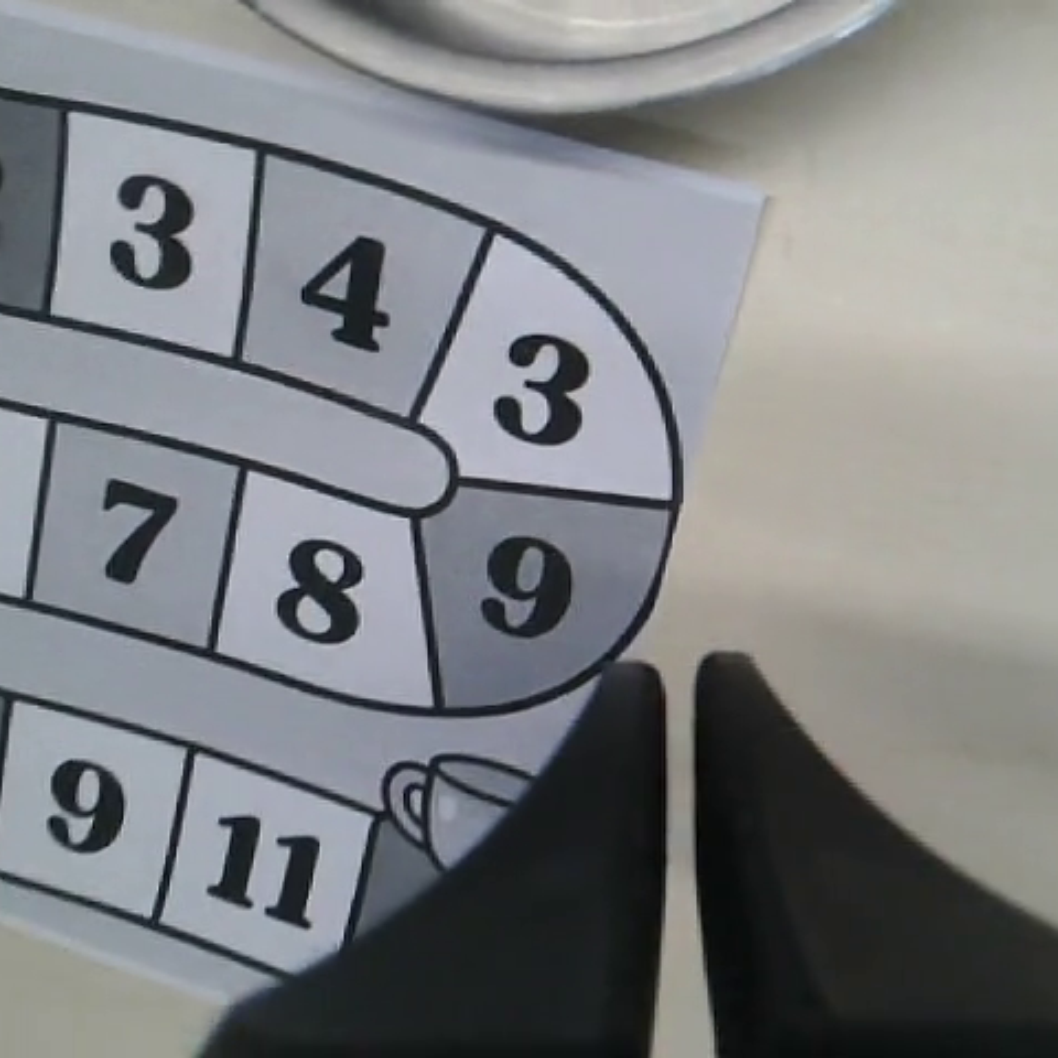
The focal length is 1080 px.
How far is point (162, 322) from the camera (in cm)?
23.5
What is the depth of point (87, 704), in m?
0.25
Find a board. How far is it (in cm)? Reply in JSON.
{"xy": [320, 408], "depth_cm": 23.2}
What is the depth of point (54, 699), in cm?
25.5
